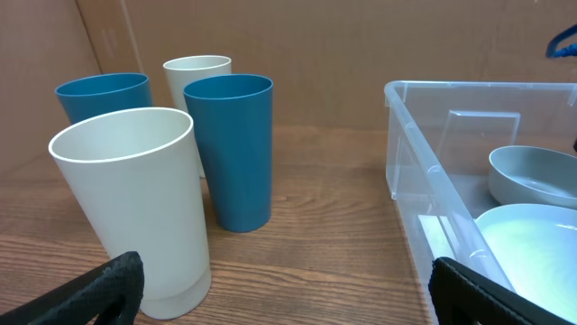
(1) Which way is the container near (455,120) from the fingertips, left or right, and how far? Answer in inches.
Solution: right by 8.9 in
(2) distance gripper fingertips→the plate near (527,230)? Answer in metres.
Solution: around 0.335 m
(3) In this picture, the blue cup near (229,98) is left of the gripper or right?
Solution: left
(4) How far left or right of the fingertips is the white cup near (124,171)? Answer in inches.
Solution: left by 3.8 in
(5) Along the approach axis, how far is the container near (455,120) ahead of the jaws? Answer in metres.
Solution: around 0.314 m
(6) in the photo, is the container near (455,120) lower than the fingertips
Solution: no
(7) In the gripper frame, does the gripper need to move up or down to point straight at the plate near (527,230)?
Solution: down
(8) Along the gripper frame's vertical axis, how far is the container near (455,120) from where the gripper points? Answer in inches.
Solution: down by 2.0 in
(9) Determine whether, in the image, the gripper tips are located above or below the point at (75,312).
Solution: above
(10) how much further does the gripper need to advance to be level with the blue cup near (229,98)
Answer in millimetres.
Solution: around 183 mm
